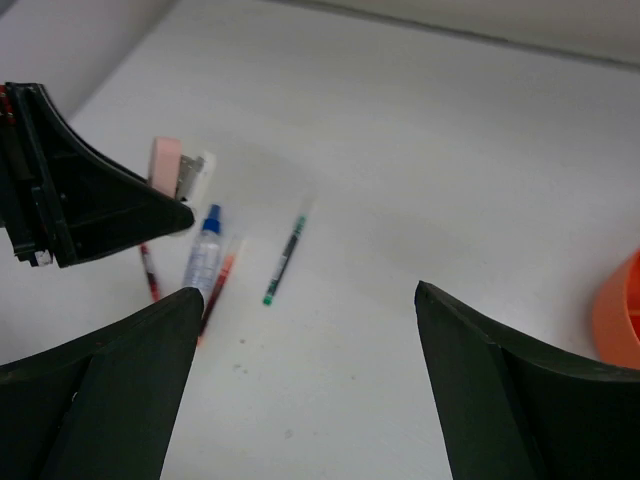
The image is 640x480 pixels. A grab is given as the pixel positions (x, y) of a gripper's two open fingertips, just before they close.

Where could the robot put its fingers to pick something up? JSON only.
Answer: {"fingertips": [[187, 254], [227, 252]]}

